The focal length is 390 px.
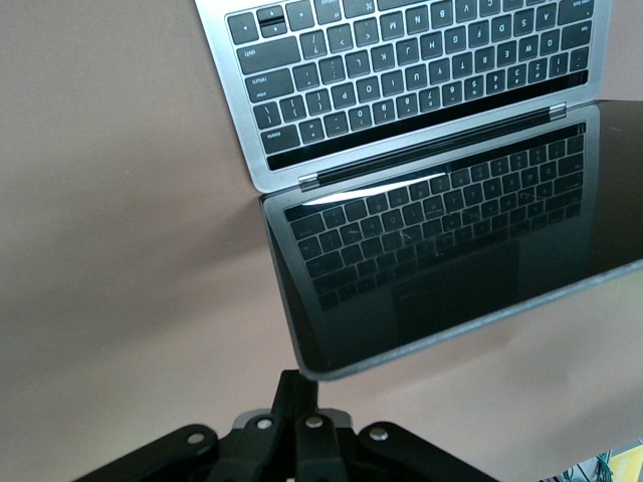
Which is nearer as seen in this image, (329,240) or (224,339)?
(329,240)

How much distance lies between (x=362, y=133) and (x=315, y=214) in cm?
9.3

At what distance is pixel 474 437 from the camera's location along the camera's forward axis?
51.6 cm

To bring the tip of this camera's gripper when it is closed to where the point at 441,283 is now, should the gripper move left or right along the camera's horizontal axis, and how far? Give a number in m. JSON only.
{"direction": "right", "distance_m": 0.053}

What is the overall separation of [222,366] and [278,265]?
0.221 meters

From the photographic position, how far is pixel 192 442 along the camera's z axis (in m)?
0.106

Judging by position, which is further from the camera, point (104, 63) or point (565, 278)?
point (104, 63)

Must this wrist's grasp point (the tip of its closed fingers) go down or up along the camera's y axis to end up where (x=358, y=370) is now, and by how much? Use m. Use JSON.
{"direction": "up", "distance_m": 0.026}

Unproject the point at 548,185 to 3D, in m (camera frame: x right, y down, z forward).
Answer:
(0.117, -0.032, 0.203)

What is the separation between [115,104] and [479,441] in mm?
568

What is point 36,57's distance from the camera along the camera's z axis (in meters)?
0.234

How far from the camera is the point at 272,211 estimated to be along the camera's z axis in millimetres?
263

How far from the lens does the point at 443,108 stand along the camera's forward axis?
0.993 feet

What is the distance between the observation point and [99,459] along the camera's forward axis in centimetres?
38.1

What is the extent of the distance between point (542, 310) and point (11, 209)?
1.658 feet

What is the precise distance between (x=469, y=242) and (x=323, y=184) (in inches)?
5.89

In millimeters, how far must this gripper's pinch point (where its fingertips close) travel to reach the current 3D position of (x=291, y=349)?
218

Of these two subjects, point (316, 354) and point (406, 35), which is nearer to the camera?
point (316, 354)

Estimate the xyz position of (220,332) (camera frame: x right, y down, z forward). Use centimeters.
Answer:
(-9.4, 7.9, 35.0)

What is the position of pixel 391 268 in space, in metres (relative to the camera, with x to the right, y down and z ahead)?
(0.028, 0.010, 0.162)

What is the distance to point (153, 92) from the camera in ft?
0.840

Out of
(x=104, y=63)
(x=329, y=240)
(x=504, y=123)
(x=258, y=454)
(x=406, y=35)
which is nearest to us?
(x=258, y=454)

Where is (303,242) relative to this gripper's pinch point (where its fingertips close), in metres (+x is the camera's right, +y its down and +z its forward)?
(-0.001, -0.064, 0.041)

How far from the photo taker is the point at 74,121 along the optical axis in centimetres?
25.2

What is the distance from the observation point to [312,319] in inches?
5.50

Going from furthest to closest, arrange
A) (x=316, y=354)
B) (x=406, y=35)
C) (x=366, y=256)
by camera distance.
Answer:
(x=406, y=35) → (x=366, y=256) → (x=316, y=354)

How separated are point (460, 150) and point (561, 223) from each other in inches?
5.60
